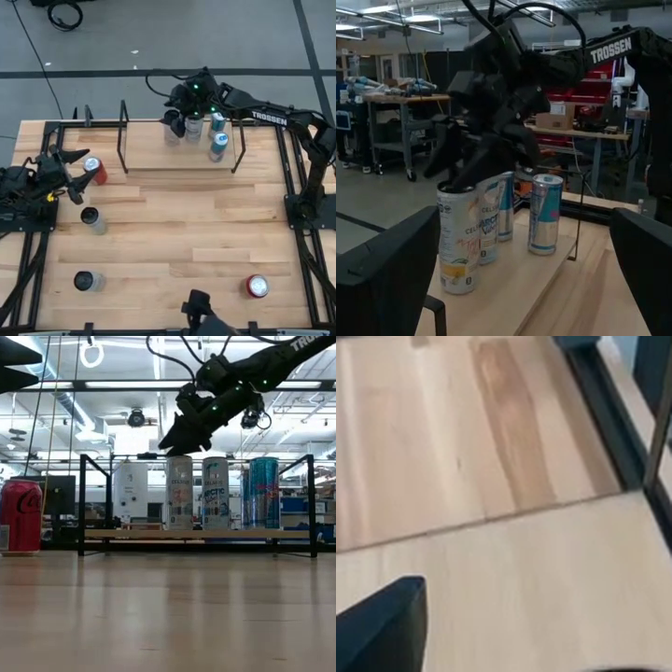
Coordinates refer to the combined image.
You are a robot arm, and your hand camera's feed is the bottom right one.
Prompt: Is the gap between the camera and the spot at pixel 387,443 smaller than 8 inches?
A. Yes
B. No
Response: B

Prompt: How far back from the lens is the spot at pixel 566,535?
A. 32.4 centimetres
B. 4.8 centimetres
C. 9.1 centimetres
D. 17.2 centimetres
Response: A

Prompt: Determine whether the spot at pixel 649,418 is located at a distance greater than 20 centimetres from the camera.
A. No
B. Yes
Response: B

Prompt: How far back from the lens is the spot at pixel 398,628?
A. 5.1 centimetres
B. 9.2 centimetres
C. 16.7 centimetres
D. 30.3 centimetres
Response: B

